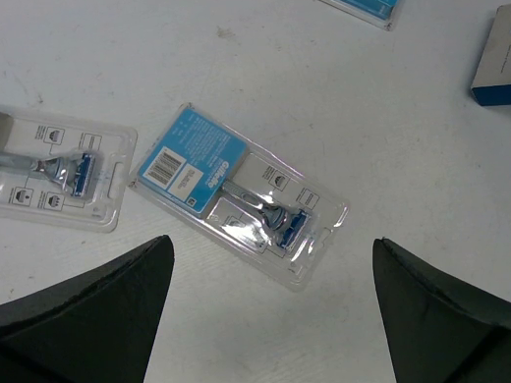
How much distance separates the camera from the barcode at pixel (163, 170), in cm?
34.9 cm
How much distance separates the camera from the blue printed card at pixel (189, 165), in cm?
35.3 cm
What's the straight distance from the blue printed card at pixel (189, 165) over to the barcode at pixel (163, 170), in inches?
0.9 in
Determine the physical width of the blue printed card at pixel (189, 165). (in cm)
6.9 cm
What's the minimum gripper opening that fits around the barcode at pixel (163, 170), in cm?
2.4 cm
